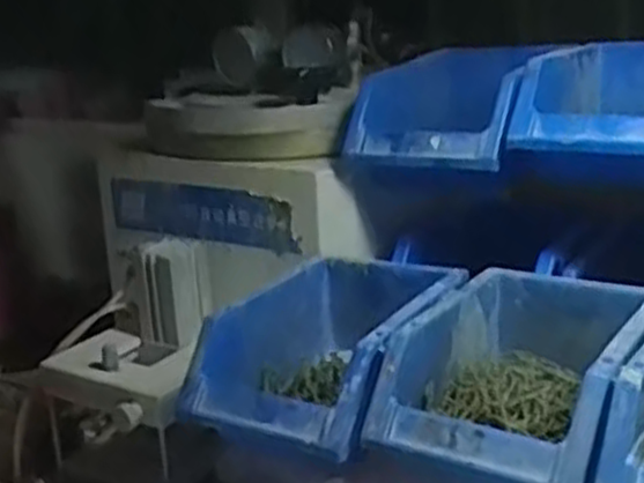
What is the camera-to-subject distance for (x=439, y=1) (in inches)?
45.32

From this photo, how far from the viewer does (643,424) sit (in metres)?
0.44

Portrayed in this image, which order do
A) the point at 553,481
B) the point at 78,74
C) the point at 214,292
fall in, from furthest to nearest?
the point at 78,74
the point at 214,292
the point at 553,481

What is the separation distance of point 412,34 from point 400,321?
0.72m

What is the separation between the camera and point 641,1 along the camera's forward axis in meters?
1.03

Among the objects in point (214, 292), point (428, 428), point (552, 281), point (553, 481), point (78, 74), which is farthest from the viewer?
point (78, 74)

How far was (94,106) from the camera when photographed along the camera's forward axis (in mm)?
1263

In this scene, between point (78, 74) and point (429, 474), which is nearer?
point (429, 474)

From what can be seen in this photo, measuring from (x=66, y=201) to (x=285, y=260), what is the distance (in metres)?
0.66

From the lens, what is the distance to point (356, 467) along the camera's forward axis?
51.6cm

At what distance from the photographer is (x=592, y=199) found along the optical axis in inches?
27.66

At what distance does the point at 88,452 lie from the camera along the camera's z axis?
0.75m

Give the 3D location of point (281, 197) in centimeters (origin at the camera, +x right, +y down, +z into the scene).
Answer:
(-3.2, -3.5, 68.5)

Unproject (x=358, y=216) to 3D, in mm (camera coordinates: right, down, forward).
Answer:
(28, -19, 678)

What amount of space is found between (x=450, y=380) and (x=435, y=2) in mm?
731

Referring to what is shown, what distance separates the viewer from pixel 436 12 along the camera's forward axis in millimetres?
1155

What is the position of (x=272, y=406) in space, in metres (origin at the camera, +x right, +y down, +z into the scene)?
(-0.029, 0.096, 0.515)

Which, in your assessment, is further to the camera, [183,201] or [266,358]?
[183,201]

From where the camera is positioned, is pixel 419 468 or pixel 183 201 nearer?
pixel 419 468

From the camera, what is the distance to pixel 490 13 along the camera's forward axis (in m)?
1.10

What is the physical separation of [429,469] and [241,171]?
12.35 inches

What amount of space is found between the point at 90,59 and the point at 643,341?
2.995 feet

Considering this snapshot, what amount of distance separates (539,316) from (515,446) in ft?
0.51
